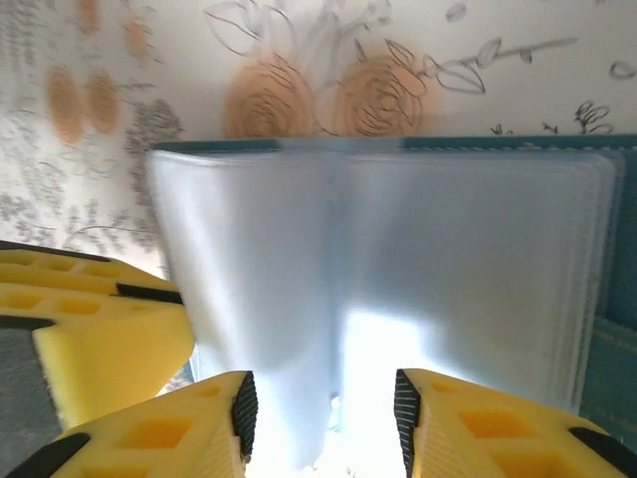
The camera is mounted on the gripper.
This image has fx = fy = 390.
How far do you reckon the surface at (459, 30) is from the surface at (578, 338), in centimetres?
7.4 cm.

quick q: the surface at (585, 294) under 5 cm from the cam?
Nope.

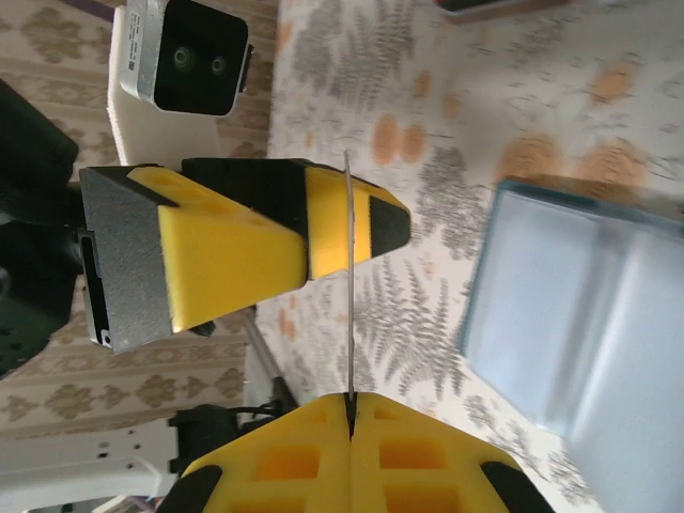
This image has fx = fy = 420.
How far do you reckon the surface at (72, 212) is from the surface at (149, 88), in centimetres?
8.8 cm.

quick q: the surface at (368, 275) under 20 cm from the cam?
Nope.

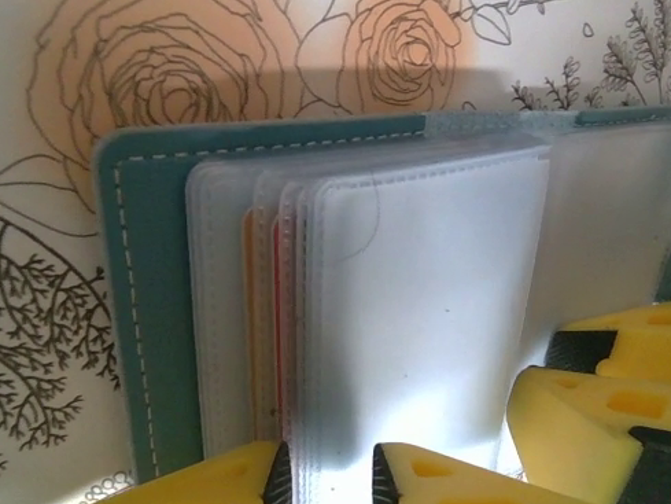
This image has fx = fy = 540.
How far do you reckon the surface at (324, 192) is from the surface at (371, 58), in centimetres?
3.3 cm.

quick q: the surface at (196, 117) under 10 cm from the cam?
Yep.

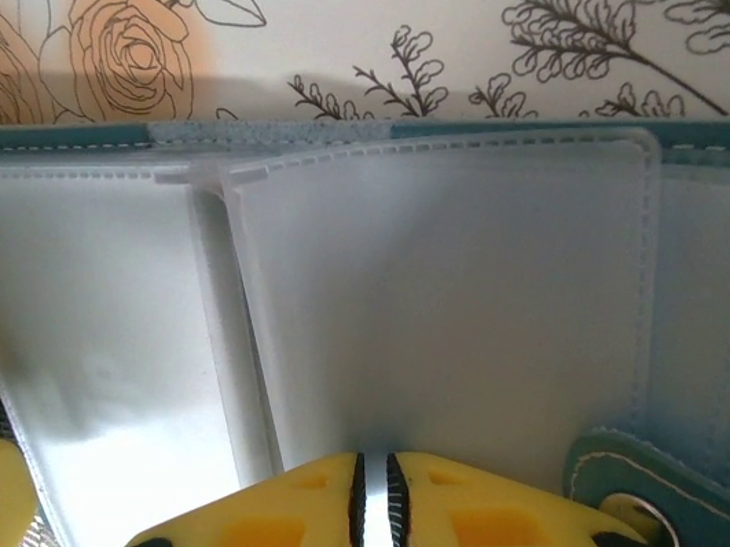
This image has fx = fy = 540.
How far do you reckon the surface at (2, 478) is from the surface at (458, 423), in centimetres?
7.5 cm.

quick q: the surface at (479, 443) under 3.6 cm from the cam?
Nope.

